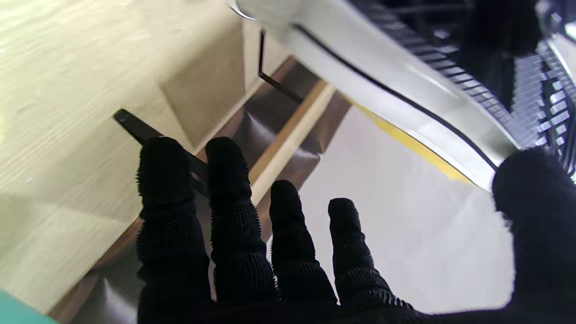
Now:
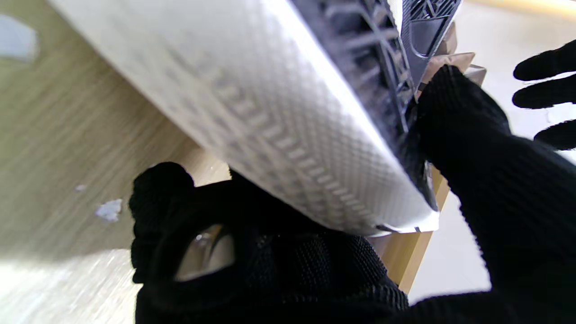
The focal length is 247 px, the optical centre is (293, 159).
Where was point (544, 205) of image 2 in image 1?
moved
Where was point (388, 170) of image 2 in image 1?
moved
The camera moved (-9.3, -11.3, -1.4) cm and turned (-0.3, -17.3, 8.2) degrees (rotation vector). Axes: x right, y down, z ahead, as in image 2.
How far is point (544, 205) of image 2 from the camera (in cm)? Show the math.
Match in image 1: it moved, so can't triangulate
Depth ≈ 4.9 cm
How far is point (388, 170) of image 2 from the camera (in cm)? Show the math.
Match in image 1: it moved, so can't triangulate
Depth ≈ 5.8 cm
